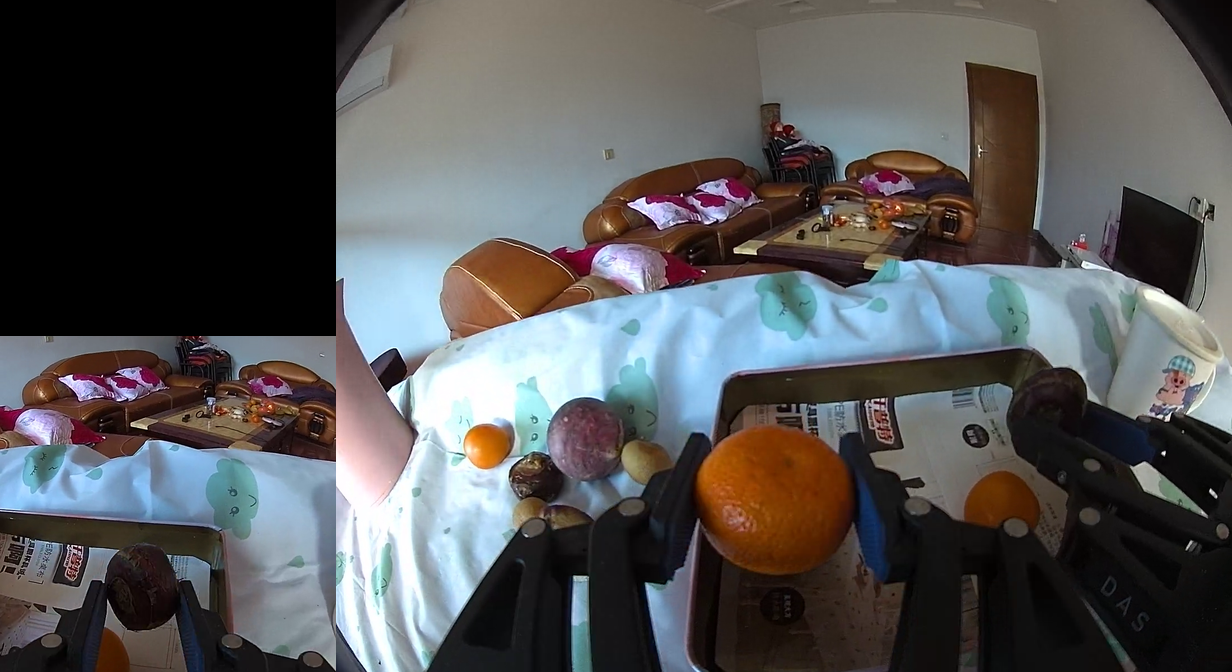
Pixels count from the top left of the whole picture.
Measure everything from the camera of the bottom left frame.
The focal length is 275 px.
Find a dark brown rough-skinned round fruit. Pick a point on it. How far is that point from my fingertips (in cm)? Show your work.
Where the fingertips would meet: at (140, 593), depth ≈ 12.9 cm
Dark brown rough-skinned round fruit: at (142, 586), depth ≈ 10.5 cm
Forward = object depth - fingertip depth = 10.5 - 12.9 = -2.4 cm
Right of the fingertips ≈ 0.0 cm
Down from the fingertips ≈ -1.0 cm
Distance = sqrt(forward^2 + right^2 + down^2) = sqrt((-2.4)^2 + 0.0^2 + (-1.0)^2) = 2.6 cm
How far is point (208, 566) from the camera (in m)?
0.200
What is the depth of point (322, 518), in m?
0.190
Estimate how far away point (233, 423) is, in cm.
158.2
